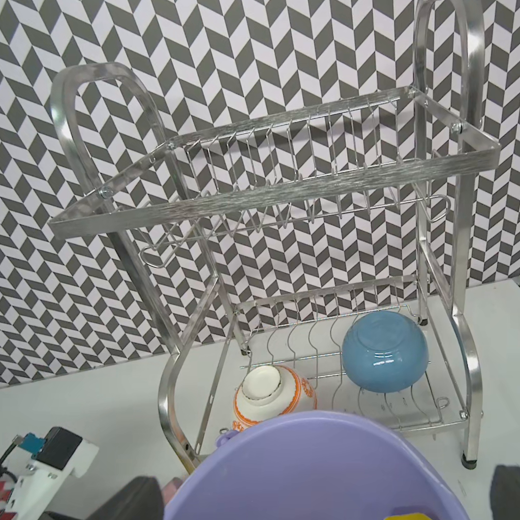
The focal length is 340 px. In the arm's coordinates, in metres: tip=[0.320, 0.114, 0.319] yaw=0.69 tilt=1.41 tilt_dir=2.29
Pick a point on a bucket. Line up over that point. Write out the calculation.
Bucket: pixel (266, 472)
Spot straight below the gripper: below the picture
Offset right in the picture ~ -0.064 m
Offset up in the picture ~ 0.094 m
Picture right, in the arm's axes = (cos(yaw), sin(yaw)) = (cos(0.69), sin(0.69)) = (0.771, 0.637)
Picture up, in the arm's axes = (-sin(yaw), cos(yaw)) = (-0.637, 0.771)
Move = offset right * picture right + offset up * picture up = -0.064 * (0.771, 0.637) + 0.094 * (-0.637, 0.771) = (-0.109, 0.032) m
Target = tip + move = (0.320, 0.114) + (-0.109, 0.032) = (0.211, 0.146) m
Distance to move = sqrt((-0.109)**2 + 0.032**2) = 0.114 m
Lined up to begin with (within 0.02 m)? 0.114 >= 0.02, so no
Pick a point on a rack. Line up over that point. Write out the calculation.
Rack: pixel (266, 193)
Spot straight below the gripper: below the picture
Offset right in the picture ~ -0.019 m
Offset up in the picture ~ 0.149 m
Picture right, in the arm's axes = (cos(yaw), sin(yaw)) = (cos(0.69), sin(0.69)) = (0.771, 0.637)
Picture up, in the arm's axes = (-sin(yaw), cos(yaw)) = (-0.637, 0.771)
Move = offset right * picture right + offset up * picture up = -0.019 * (0.771, 0.637) + 0.149 * (-0.637, 0.771) = (-0.110, 0.103) m
Target = tip + move = (0.320, 0.114) + (-0.110, 0.103) = (0.210, 0.217) m
Distance to move = sqrt((-0.110)**2 + 0.103**2) = 0.151 m
Lined up to begin with (within 0.02 m)? 0.151 >= 0.02, so no
